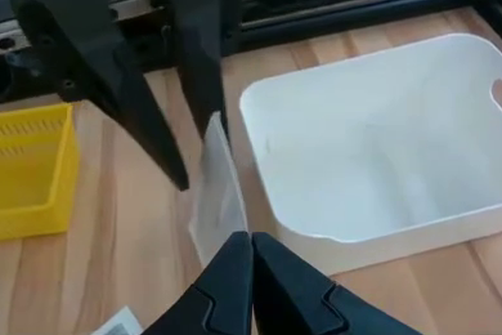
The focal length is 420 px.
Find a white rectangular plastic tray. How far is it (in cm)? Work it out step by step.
Location: (403, 168)
Edges: (395, 49), (444, 245)
Apparent span = √((444 − 395)² + (245 − 49)²) = 202 px
Physical span ≈ 15.1 cm
Depth = focal length × physical span / apparent span = 420 × 15.1 / 202 = 31.4 cm
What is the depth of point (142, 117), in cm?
13.6
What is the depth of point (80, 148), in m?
0.418
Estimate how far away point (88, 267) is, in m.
0.340
